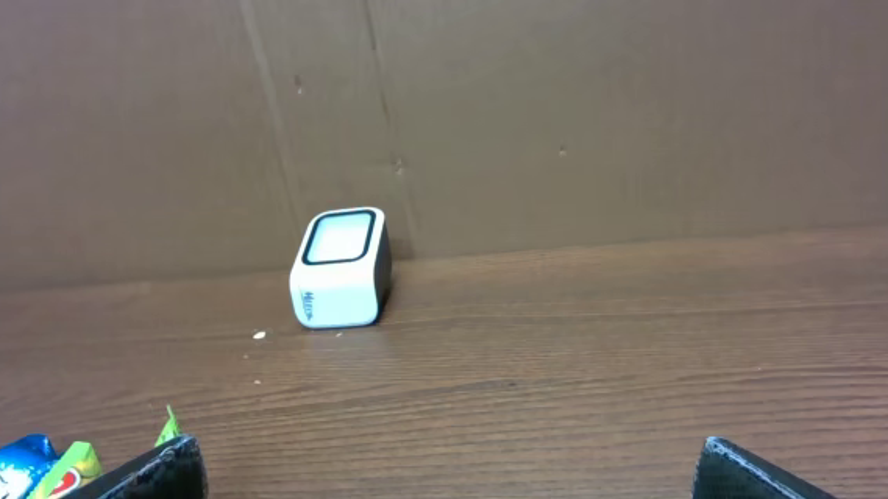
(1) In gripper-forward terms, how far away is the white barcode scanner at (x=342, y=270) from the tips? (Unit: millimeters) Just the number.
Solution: 387
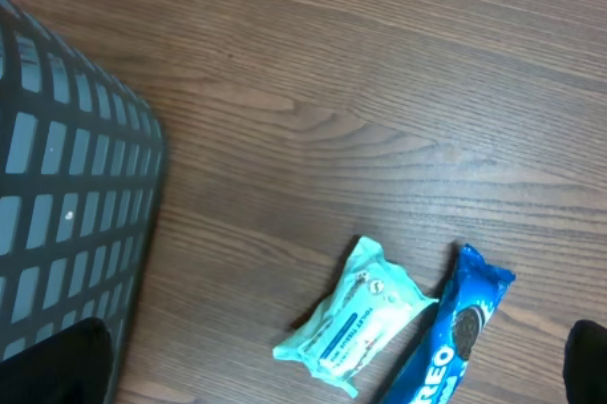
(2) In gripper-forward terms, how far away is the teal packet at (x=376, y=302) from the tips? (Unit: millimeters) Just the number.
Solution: 210
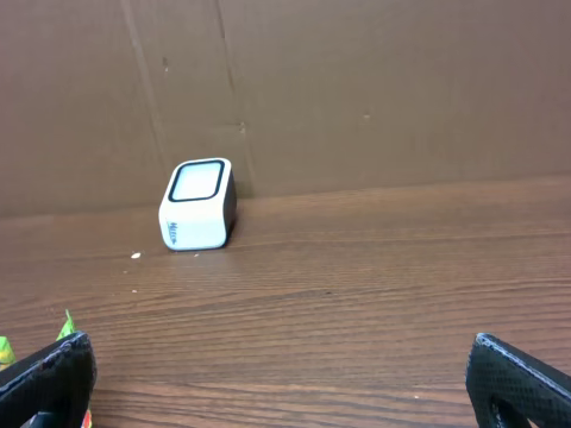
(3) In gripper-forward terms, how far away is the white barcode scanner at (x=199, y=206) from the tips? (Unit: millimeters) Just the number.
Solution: 387
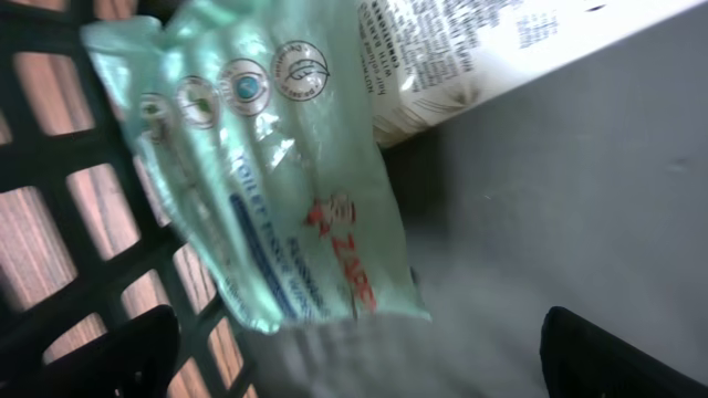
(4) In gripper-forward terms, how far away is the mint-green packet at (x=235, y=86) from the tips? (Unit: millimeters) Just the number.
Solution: 26
